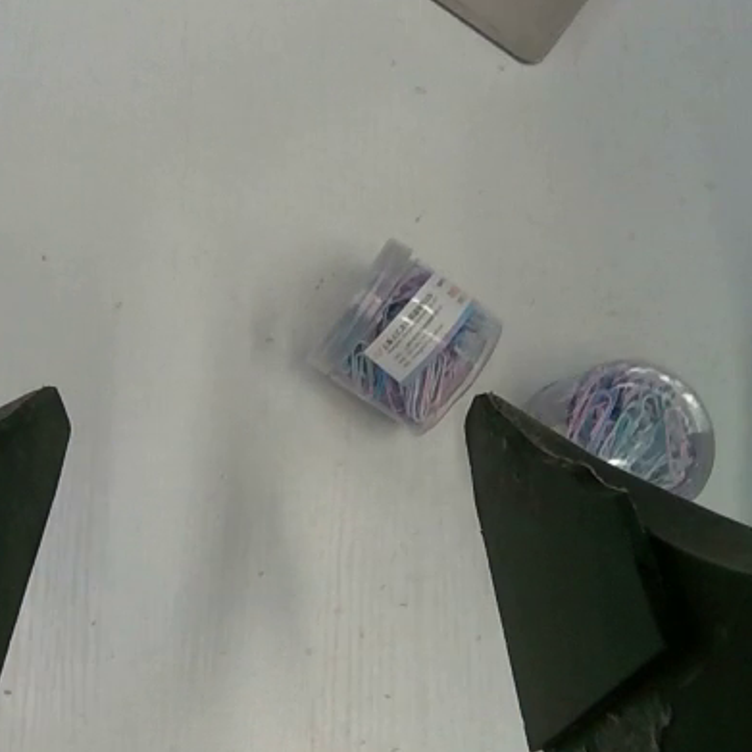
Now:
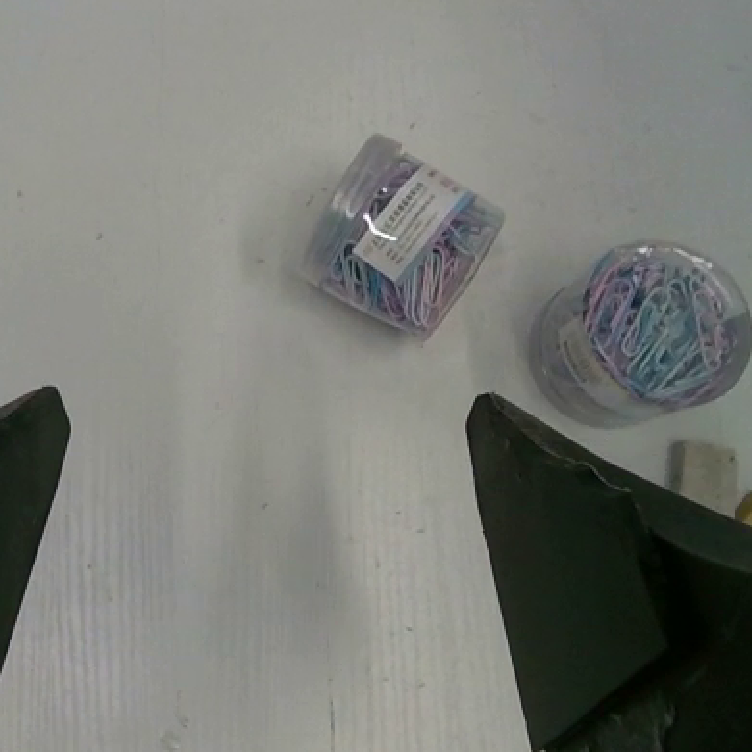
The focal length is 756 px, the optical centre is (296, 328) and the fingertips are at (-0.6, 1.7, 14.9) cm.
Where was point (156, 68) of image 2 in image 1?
[181, 143]
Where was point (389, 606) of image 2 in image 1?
[370, 674]
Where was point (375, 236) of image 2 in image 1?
[387, 340]
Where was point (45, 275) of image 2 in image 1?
[64, 338]
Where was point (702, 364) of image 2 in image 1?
[669, 474]
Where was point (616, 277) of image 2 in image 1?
[598, 390]
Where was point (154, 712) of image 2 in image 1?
out of view
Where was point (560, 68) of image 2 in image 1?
[557, 174]
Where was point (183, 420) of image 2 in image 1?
[189, 487]
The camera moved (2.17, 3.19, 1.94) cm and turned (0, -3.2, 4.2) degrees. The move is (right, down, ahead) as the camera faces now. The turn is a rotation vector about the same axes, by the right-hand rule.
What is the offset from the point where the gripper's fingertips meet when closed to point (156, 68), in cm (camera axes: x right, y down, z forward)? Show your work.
Same point in image 1: (181, 143)
Lens distortion: small
With the camera's turn undone = (181, 143) rotated by (0, 3.2, -4.2) degrees = (211, 152)
Shift in y = 152 - 68 = 84 px
Pixels from centre = 152 - 328 = -176 px
Depth = (focal length * move down - pixels from centre * move ahead) / shift = (756 * 3.19 - (-176) * 1.94) / 84 = (2411.64 - (-341.44)) / 84 = 2753.08 / 84 = 32.8 cm
Right of the camera = (x - centre x) * depth / focal length = (156 - 296) * 32.8 / 756 = -6.1 cm
Down from the camera = (y - centre y) * depth / focal length = (68 - 328) * 32.8 / 756 = -11.3 cm
Offset = (right, down, depth) - fingertips = (-6.1, -11.3, 32.8) - (-0.6, 1.7, 14.9) = (-5.5, -13.0, 17.9) cm
Between the fingers? no
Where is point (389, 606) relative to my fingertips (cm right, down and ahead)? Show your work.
Same point in image 1: (370, 674)
Lens distortion: small
With the camera's turn undone = (370, 674) rotated by (0, 3.2, -4.2) degrees = (438, 669)
Shift in y = 669 - 606 = 63 px
Pixels from centre = 669 - 328 = 341 px
Depth = (focal length * move down - pixels from centre * move ahead) / shift = (756 * 3.19 - 341 * 1.94) / 63 = (2411.64 - 661.54) / 63 = 1750.1 / 63 = 27.8 cm
Right of the camera = (x - centre x) * depth / focal length = (389 - 296) * 27.8 / 756 = 3.4 cm
Down from the camera = (y - centre y) * depth / focal length = (606 - 328) * 27.8 / 756 = 10.2 cm
Offset = (right, down, depth) - fingertips = (3.4, 10.2, 27.8) - (-0.6, 1.7, 14.9) = (4.0, 8.5, 12.9) cm
Between the fingers? no
